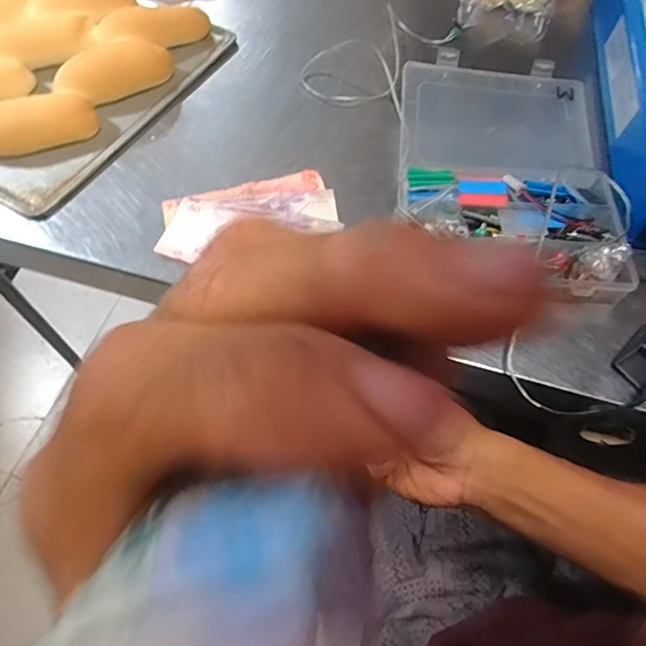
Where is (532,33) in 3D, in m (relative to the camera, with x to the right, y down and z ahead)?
(0.267, -0.369, 0.643)

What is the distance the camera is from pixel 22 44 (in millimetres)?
573

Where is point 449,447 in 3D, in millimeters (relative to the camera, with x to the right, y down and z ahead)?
(84, 82, 357)

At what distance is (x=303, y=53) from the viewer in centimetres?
61.3

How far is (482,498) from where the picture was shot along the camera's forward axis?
1.194 ft

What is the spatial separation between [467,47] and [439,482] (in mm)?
546

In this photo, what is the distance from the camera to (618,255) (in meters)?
0.447

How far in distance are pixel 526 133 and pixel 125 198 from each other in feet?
1.354

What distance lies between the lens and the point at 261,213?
1.652 feet

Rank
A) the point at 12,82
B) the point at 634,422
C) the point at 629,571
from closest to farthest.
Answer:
the point at 629,571
the point at 634,422
the point at 12,82

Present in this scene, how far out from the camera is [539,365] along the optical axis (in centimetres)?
43.4

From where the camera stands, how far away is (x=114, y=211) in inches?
19.92

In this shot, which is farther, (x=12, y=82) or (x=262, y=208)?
(x=12, y=82)

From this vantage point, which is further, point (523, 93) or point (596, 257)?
point (523, 93)

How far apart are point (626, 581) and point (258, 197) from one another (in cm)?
42.4

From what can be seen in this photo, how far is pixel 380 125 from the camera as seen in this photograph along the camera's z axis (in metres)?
0.557

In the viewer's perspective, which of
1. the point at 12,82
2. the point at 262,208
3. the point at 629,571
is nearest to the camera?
the point at 629,571

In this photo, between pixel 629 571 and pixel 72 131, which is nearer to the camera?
pixel 629 571

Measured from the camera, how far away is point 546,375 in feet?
1.415

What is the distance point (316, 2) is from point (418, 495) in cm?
61.3

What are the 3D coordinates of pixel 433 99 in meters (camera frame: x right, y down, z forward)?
(0.115, -0.234, 0.535)

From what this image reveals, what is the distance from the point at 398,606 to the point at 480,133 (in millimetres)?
488

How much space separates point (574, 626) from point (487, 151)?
41.6cm
